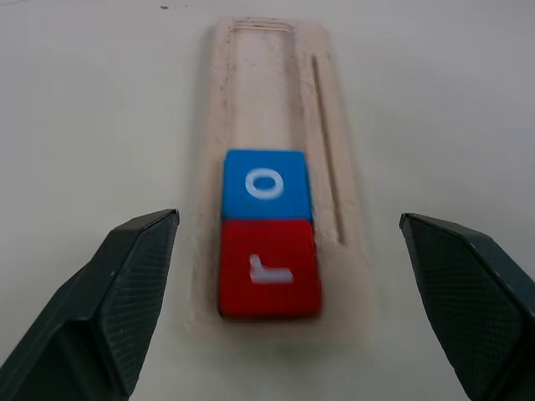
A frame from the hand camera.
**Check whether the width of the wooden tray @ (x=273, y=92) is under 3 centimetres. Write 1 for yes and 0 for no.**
0

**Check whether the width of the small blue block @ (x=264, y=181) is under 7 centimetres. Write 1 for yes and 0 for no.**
1

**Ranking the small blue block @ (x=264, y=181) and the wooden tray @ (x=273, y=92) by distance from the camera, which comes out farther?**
The wooden tray.

